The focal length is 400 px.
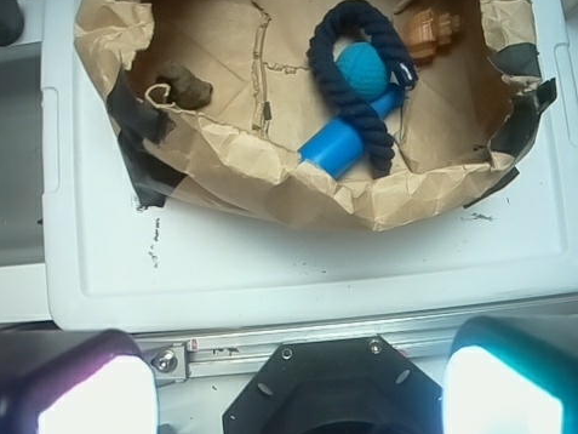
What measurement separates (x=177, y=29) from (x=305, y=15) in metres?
0.100

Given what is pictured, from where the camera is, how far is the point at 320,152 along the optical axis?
0.270m

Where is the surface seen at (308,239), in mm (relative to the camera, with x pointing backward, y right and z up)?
(-326, 16, -18)

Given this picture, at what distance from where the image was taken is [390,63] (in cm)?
27.1

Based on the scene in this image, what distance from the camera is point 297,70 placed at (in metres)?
0.300

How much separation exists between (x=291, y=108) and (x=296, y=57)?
40 millimetres

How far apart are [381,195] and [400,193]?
0.40 inches

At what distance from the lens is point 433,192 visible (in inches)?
8.03

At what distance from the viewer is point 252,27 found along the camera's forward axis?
0.304 metres

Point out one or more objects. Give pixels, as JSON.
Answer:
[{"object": "rope", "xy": [339, 91]}]

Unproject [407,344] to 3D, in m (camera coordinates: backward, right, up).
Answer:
(-0.321, 0.096, -0.103)

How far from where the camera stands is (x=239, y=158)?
197 millimetres

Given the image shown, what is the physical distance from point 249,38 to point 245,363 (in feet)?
0.843

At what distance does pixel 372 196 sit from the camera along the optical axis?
7.96 inches

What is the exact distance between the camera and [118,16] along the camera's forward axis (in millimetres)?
194
